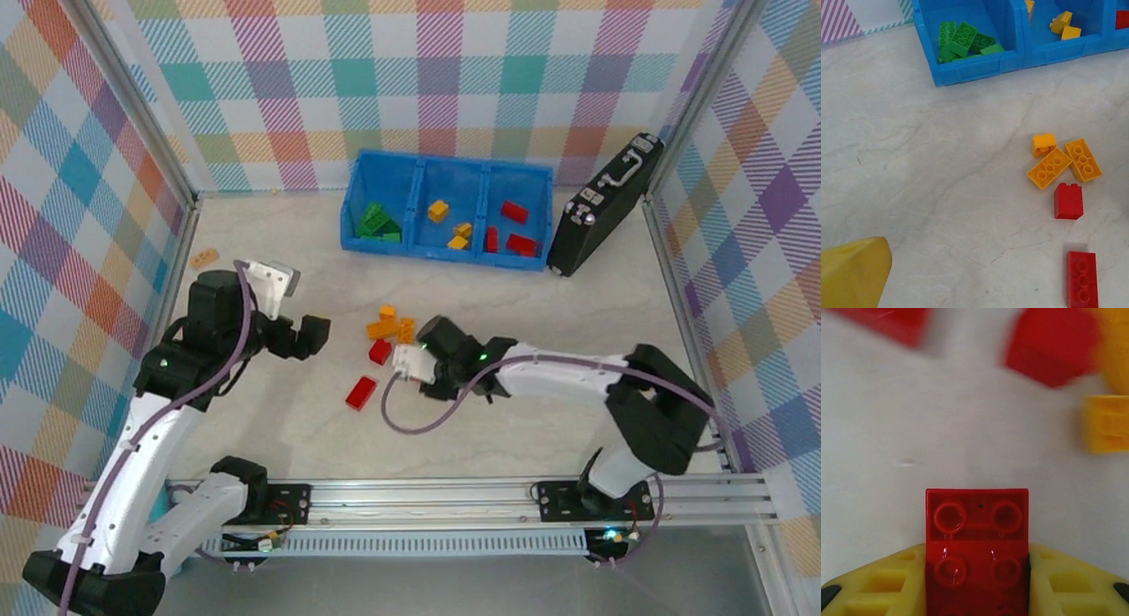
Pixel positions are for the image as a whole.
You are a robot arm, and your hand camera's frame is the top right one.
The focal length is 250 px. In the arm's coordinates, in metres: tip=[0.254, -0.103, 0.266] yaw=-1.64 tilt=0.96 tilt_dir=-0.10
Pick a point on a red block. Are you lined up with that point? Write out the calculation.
Red block: pixel (1068, 200)
Spot straight below the gripper: (1005, 281)
Error right in the image ≈ 0.080 m
Error up in the image ≈ 0.093 m
Image right, in the arm's axes = (cos(yaw), sin(yaw)) = (cos(-1.64), sin(-1.64)) = (-0.069, -0.998)
Image up, in the arm's axes = (-sin(yaw), cos(yaw)) = (0.998, -0.069)
Move = error right × image right + error up × image up = 0.080 × (-0.069, -0.998) + 0.093 × (0.998, -0.069) = (0.087, -0.086) m
Goal = tip + move = (0.254, -0.103) + (0.087, -0.086) = (0.341, -0.189) m
Length of the move = √(0.087² + (-0.086)²) = 0.122 m
Lined up (within 0.02 m)? 0.122 ≥ 0.02, so no
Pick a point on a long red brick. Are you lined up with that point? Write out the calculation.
Long red brick: pixel (1081, 287)
Spot straight below the gripper: (1005, 281)
Error right in the image ≈ 0.089 m
Error up in the image ≈ -0.007 m
Image right, in the arm's axes = (cos(yaw), sin(yaw)) = (cos(-1.64), sin(-1.64)) = (-0.069, -0.998)
Image up, in the arm's axes = (-sin(yaw), cos(yaw)) = (0.998, -0.069)
Move = error right × image right + error up × image up = 0.089 × (-0.069, -0.998) + (-0.007) × (0.998, -0.069) = (-0.013, -0.088) m
Goal = tip + move = (0.254, -0.103) + (-0.013, -0.088) = (0.241, -0.191) m
Length of the move = √((-0.013)² + (-0.088)²) = 0.089 m
Lined up (within 0.02 m)? 0.089 ≥ 0.02, so no
